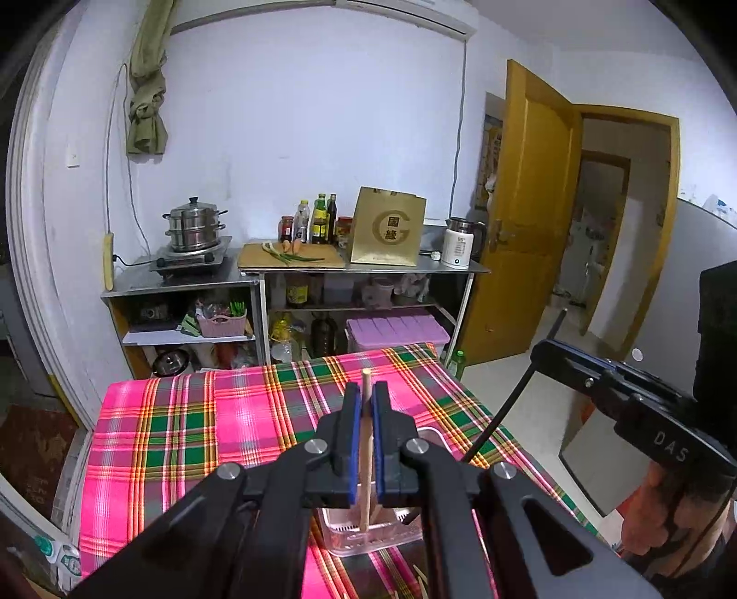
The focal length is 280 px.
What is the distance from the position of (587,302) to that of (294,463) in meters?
4.477

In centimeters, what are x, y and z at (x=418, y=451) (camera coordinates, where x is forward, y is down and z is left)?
(7.5, 3.9, -1.6)

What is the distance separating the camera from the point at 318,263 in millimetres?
1127

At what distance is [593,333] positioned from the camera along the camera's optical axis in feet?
8.076

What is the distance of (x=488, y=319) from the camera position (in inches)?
65.12

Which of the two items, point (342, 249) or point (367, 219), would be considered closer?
point (367, 219)

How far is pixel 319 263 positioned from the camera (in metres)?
1.129

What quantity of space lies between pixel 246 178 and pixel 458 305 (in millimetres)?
1331

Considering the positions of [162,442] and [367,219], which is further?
[367,219]

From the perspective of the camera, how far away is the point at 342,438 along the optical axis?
83 millimetres

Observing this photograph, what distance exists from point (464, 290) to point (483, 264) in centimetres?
18.5

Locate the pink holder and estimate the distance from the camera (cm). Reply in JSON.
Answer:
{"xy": [369, 537], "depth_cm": 24.8}

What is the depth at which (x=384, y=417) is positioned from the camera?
94mm

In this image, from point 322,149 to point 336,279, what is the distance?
0.715 meters

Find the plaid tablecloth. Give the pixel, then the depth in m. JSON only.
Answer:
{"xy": [194, 429], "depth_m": 0.405}

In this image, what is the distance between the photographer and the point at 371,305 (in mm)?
1593

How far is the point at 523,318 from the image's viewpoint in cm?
182.7

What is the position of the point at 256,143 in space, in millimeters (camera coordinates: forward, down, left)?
(1165, -874, 543)

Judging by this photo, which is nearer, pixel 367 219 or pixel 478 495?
pixel 478 495
